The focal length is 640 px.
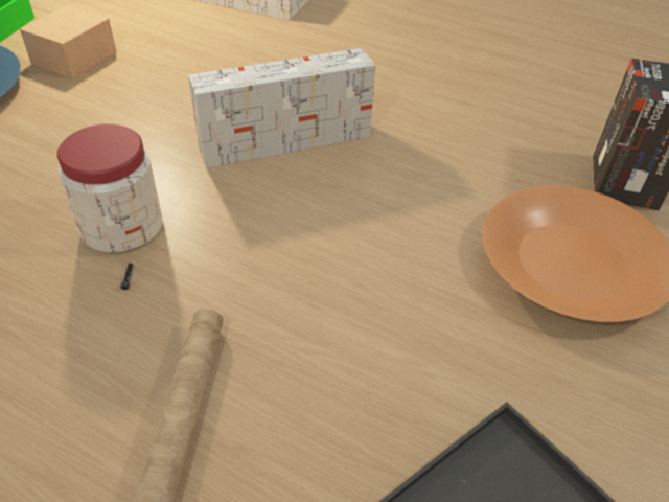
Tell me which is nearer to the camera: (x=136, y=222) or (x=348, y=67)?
(x=136, y=222)

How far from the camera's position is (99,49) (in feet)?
2.742

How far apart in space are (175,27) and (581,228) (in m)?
0.625

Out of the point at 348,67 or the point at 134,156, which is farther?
the point at 348,67

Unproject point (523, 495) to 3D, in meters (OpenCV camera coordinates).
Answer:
(0.131, 0.169, 0.447)

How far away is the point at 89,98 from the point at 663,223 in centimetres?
66.5

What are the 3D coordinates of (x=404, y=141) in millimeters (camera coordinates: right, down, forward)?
(80, -126, 741)

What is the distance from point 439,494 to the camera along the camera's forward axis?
0.446 metres

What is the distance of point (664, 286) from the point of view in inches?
22.39

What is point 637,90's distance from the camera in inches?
23.64

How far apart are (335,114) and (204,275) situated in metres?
0.241

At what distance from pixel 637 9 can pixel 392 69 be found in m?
0.441

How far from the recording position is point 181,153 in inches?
28.07

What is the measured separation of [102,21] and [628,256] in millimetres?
683

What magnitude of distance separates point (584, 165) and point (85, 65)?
2.049 ft

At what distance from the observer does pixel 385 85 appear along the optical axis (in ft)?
2.710

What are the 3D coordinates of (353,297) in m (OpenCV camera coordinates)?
(0.017, 0.041, 0.573)

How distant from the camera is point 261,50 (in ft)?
2.885

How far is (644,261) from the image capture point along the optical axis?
1.970 ft

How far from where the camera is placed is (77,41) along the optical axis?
2.620 ft
